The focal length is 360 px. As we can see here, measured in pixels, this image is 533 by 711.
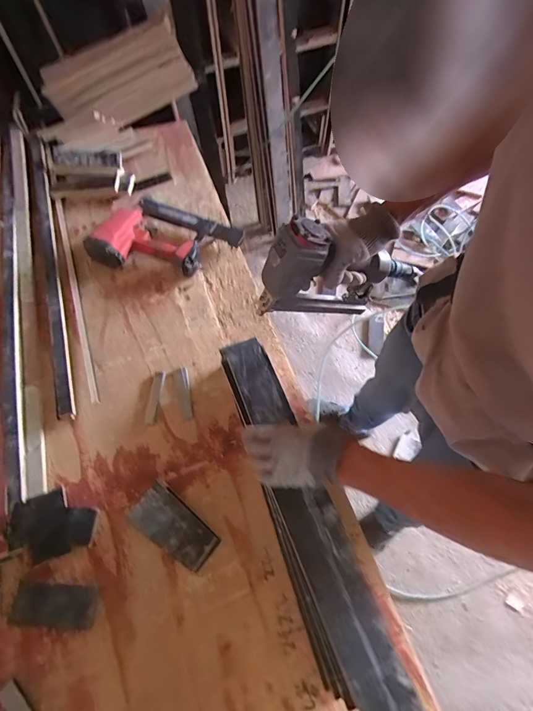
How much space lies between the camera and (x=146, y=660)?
57.9cm

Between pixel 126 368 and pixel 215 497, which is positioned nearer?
pixel 215 497

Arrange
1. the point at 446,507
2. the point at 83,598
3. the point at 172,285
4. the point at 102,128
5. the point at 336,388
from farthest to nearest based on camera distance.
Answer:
the point at 336,388
the point at 102,128
the point at 172,285
the point at 83,598
the point at 446,507

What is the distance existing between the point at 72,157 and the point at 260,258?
93.8 centimetres

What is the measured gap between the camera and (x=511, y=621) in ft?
3.800

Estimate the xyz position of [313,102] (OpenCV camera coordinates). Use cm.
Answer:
(14.9, -80.6, 115.8)

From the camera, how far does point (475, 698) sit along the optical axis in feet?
3.544

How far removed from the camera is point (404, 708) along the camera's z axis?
48.1 cm

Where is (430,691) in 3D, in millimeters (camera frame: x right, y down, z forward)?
(256, 526, 568)

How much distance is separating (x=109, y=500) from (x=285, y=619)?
37.5 cm

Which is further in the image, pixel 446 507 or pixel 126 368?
pixel 126 368

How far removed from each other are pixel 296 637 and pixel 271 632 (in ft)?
0.137

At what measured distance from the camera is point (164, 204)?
3.287 ft

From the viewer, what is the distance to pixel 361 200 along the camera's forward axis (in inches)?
82.45

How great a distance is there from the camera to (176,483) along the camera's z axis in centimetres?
69.3

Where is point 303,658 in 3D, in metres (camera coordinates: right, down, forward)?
(0.059, 0.485, 0.582)

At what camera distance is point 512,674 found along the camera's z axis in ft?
3.640

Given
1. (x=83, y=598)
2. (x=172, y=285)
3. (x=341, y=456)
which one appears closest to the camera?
(x=341, y=456)

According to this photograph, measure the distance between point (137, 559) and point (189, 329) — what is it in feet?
1.558

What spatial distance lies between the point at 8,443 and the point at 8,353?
20.0 centimetres

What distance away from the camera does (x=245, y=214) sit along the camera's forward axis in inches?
82.67

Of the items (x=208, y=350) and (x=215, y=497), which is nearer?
(x=215, y=497)

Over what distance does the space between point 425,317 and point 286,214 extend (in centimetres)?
165.7
